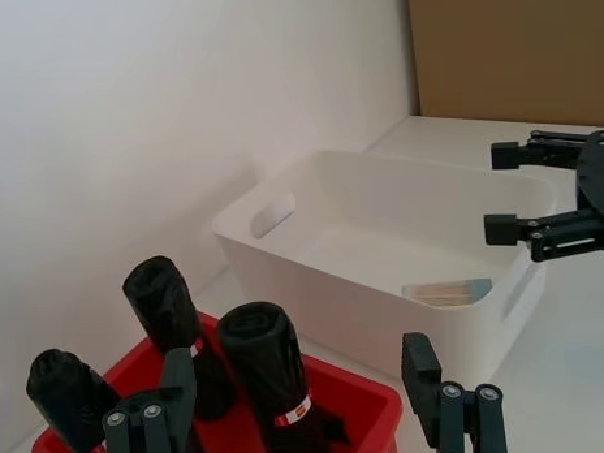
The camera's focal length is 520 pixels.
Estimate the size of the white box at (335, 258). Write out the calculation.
Actual span ≈ 30.7 cm
Endpoints: (221, 243), (542, 287)
Span in the image = √((542 - 221)² + (287 - 243)²) = 324 px
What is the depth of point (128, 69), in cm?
52.4
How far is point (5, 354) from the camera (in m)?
0.472
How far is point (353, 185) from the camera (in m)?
0.625
